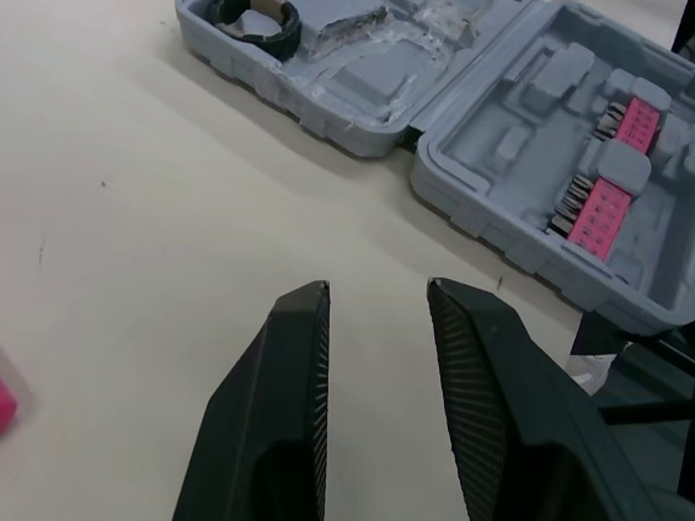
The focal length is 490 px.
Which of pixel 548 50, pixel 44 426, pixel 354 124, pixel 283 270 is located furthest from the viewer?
pixel 548 50

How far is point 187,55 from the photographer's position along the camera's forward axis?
211 millimetres

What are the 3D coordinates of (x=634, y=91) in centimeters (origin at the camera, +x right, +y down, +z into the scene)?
(14.8, -8.8, 24.6)

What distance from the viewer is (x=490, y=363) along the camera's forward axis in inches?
2.57

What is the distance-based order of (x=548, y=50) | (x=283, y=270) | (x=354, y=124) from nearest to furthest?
(x=283, y=270) → (x=354, y=124) → (x=548, y=50)

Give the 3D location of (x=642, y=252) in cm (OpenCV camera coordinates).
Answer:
(12.2, -0.3, 19.8)

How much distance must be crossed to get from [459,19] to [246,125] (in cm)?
15.1

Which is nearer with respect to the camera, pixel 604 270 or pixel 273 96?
pixel 604 270

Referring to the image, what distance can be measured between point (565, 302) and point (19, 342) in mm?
182

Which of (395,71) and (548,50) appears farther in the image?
(548,50)

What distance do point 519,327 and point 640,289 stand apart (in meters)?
0.144

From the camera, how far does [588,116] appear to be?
23.7cm

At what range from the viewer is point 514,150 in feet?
0.688

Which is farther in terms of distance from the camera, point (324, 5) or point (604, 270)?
point (324, 5)

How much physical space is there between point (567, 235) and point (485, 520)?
0.141 m

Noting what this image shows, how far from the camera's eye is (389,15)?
25.1cm

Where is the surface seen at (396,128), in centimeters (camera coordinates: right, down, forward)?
(1.9, -5.2, 18.9)

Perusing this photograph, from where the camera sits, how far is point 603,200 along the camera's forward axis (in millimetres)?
194

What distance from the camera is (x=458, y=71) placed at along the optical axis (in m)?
0.226

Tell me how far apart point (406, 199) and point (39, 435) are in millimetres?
141

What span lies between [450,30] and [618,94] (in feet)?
0.308

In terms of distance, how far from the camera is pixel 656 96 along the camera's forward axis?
246mm

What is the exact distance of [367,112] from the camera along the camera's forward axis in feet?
0.671
